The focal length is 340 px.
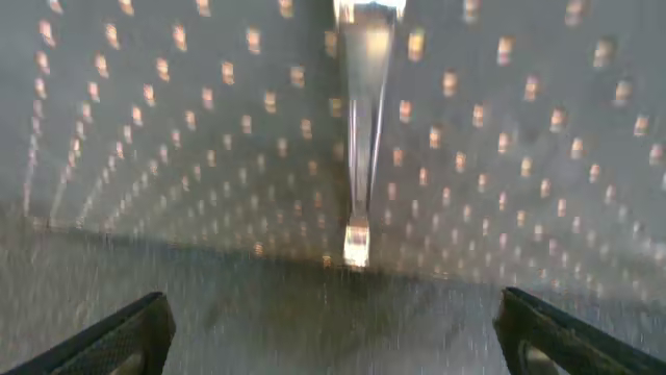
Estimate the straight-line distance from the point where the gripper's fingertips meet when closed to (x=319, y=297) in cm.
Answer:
15.6

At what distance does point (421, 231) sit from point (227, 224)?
0.129m

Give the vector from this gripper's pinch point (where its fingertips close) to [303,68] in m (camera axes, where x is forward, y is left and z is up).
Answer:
(0.020, 0.008, 0.077)

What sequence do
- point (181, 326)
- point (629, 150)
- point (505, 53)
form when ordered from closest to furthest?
point (505, 53), point (629, 150), point (181, 326)

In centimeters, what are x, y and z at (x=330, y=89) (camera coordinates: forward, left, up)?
(12.2, -0.2, 3.6)

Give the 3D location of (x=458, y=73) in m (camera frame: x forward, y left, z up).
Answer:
(0.108, -0.043, 0.037)

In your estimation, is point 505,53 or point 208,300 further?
point 208,300

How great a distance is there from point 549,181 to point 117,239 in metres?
0.310

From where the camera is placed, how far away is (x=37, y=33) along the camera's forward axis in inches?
4.84

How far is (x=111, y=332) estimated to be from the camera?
0.252 ft

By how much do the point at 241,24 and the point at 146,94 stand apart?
60 millimetres

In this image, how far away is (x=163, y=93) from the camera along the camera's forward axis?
5.41 inches

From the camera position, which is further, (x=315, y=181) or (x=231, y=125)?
(x=315, y=181)

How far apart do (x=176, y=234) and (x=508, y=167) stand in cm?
23.3

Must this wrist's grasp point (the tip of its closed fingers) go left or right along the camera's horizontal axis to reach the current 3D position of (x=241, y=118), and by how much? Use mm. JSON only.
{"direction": "left", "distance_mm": 36}

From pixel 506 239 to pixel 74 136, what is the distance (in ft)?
0.783

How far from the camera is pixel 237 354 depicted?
0.758ft

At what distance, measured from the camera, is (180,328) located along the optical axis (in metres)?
0.243

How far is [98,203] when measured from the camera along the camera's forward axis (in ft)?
0.788

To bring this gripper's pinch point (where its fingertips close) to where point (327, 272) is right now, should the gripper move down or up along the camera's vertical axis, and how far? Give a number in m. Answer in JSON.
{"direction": "down", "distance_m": 0.027}

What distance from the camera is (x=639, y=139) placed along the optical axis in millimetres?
118

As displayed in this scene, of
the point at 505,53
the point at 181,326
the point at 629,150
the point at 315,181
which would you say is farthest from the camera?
the point at 181,326

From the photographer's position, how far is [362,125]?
13.4cm

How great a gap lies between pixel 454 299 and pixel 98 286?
0.271 metres

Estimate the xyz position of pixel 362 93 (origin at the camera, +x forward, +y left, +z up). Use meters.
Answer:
(0.121, -0.013, 0.034)

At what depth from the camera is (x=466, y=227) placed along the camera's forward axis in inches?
7.22
